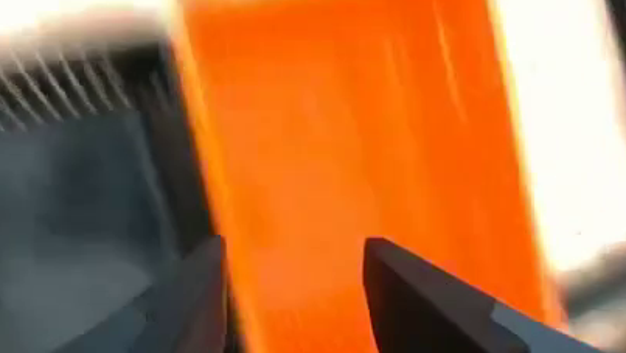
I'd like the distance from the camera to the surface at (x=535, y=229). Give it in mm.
220mm
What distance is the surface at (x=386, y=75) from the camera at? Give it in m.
0.246m
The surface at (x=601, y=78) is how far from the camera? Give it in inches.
14.0in
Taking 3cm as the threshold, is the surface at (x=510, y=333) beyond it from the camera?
Yes
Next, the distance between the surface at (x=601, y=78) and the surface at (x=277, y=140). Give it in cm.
24.5cm
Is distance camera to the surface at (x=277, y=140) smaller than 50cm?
Yes
